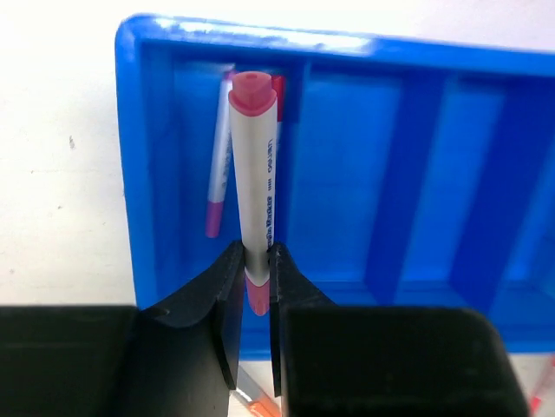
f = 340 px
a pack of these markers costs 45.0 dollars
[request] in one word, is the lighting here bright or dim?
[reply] bright
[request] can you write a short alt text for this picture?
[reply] a black gripper holds a white and pink marker above a blue tray with compartments.
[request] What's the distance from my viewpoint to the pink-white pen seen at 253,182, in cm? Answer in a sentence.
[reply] The estimated depth of the pink-white pen seen at 253,182 from the camera is 11.4 centimetres.
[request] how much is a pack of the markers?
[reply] a pack of the markers costs 45.0 dollars.
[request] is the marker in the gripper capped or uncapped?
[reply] capped
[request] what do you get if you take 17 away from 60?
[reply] taking 17 away from 60 leaves 43.
